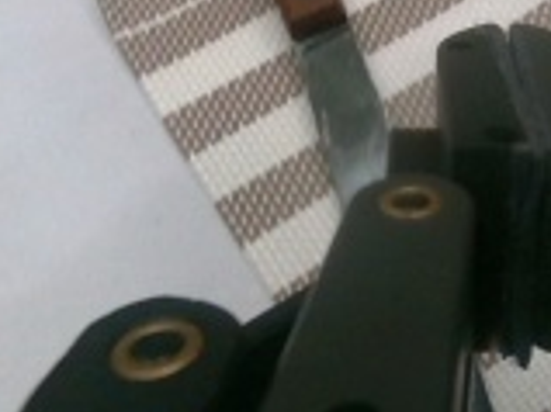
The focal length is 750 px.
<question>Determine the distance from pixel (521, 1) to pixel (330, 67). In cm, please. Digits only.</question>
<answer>4.4</answer>
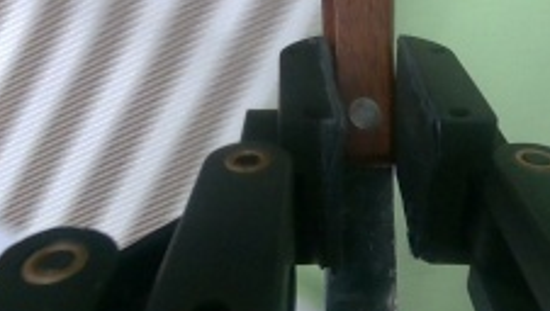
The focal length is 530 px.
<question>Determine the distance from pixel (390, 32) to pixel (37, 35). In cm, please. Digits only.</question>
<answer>14.7</answer>
